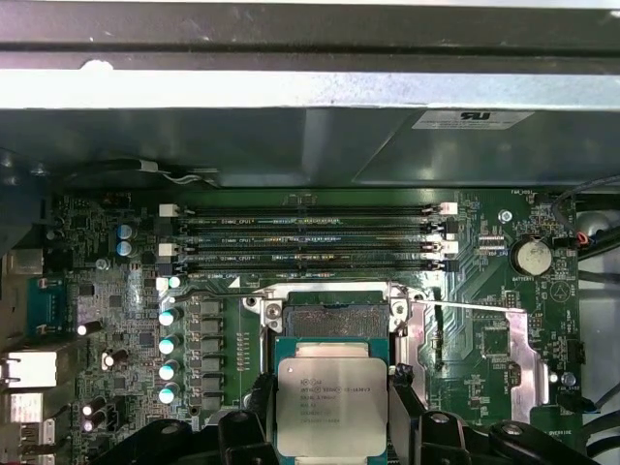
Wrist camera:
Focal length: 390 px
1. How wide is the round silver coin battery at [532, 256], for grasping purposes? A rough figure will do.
22mm
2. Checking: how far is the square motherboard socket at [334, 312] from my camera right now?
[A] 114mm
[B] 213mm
B
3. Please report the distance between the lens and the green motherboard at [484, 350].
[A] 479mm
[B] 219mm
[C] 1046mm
B
